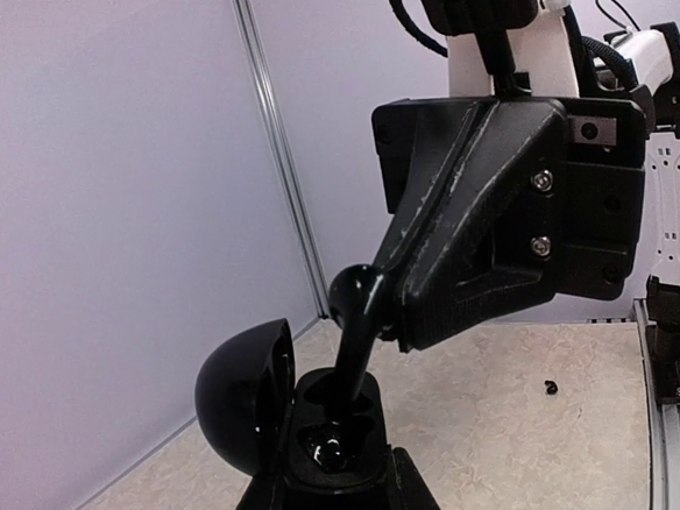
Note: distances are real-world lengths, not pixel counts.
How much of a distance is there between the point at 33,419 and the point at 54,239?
0.282 m

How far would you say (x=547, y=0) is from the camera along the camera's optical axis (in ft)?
0.359

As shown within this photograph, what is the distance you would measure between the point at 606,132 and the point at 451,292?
8.3 centimetres

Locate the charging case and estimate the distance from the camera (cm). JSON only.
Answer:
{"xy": [306, 479], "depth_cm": 6.7}

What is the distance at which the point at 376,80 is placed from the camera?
0.791 metres

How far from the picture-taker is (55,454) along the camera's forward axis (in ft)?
1.579

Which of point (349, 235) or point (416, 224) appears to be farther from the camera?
point (349, 235)

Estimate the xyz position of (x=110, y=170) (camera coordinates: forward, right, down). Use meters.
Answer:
(0.612, -0.388, -0.145)

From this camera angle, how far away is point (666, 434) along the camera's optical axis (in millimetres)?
352

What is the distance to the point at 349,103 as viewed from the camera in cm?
84.0

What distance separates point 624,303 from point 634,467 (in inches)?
17.19

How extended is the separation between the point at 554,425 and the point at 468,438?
0.381 ft

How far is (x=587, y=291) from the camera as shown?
125 mm

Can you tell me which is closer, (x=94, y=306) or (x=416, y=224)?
(x=416, y=224)

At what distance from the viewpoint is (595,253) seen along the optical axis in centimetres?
11.9

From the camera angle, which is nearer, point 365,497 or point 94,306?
point 365,497

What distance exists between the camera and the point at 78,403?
534 millimetres

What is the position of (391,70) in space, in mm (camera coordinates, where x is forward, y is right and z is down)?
(766, 105, -370)
